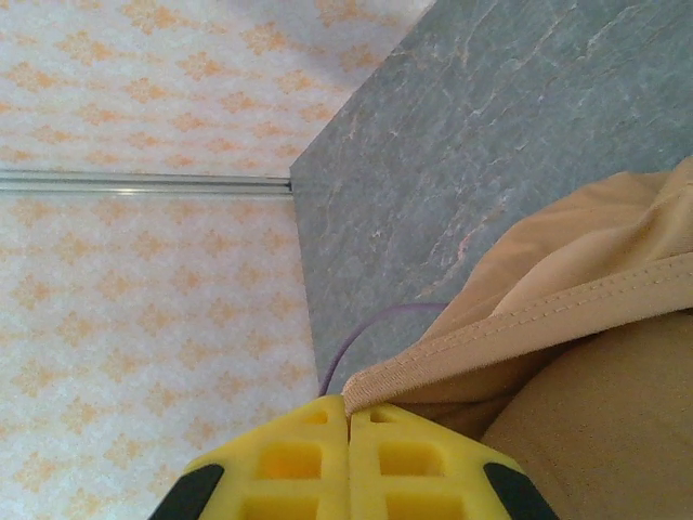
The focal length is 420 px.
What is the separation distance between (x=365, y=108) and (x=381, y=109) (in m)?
0.04

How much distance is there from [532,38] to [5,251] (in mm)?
823

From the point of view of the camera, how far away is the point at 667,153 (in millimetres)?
278

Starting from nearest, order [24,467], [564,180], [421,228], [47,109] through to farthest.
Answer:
[564,180] < [421,228] < [47,109] < [24,467]

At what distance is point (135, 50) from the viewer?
482 mm

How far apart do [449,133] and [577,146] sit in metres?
0.15

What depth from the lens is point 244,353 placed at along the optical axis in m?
0.84

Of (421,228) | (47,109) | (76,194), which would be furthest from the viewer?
(76,194)

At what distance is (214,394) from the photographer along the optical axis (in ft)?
2.61

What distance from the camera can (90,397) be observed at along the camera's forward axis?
70.6 centimetres

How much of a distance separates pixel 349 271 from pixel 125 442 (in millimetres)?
482

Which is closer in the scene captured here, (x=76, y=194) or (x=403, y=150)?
(x=403, y=150)

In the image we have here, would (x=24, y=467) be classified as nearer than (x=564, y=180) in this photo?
No

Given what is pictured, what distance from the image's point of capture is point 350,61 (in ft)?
1.83

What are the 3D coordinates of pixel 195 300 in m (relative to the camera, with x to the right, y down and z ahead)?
(-0.301, 0.085, 0.817)

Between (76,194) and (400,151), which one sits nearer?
(400,151)

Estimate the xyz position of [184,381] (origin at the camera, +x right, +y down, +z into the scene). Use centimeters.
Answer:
(-30.7, 23.1, 77.7)

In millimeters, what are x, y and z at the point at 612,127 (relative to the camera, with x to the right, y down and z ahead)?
(192, -95, 308)

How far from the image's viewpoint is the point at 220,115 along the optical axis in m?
0.64

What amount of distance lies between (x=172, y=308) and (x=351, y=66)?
538 millimetres

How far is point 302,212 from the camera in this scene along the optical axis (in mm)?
836

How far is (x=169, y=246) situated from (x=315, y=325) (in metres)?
0.32

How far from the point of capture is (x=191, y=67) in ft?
1.73
